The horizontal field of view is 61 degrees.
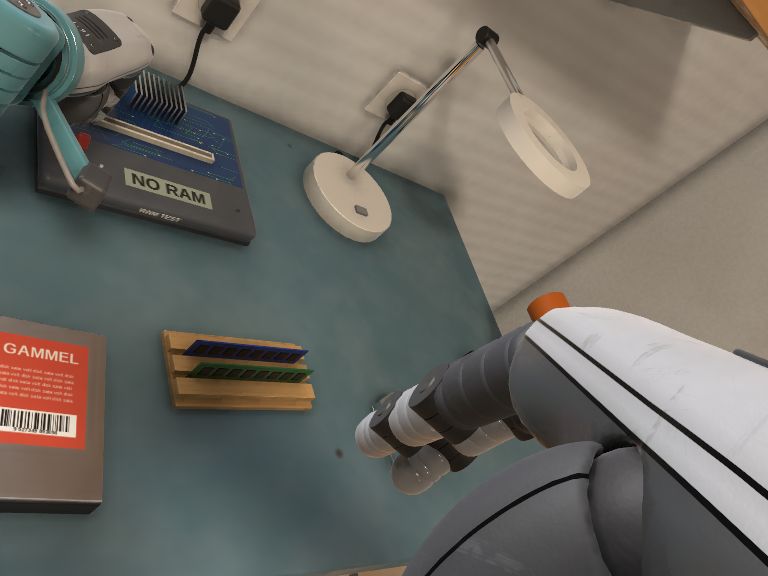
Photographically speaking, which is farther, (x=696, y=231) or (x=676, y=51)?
(x=696, y=231)

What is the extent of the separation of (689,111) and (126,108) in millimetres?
1024

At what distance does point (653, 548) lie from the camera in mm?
70

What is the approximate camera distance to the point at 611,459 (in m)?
0.08

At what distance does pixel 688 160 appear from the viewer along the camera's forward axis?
1.39 metres

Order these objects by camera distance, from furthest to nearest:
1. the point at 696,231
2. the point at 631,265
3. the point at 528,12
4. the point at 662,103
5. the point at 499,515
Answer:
the point at 631,265 → the point at 696,231 → the point at 662,103 → the point at 528,12 → the point at 499,515

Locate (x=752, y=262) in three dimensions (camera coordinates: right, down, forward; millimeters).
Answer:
(739, -51, 1310)

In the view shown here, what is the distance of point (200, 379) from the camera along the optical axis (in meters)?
0.61

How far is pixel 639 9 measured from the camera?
917mm

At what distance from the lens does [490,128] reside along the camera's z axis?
1139 millimetres

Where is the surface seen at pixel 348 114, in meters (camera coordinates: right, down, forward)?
(-0.056, -0.272, 1.023)

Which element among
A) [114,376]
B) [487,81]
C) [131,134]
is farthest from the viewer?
[487,81]

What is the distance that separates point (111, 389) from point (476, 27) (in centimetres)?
70.8

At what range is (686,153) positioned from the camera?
136.8 centimetres

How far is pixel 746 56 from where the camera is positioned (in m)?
1.16

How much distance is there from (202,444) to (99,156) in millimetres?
311

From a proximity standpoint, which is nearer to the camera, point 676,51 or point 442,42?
point 442,42

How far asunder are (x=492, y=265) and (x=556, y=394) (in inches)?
57.33

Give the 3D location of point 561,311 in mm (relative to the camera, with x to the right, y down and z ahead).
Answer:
(35, 5, 129)

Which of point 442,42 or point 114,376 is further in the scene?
point 442,42

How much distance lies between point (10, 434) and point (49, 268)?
0.18 m

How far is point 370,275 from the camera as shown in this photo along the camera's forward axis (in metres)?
0.93

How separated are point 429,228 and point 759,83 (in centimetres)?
69.8
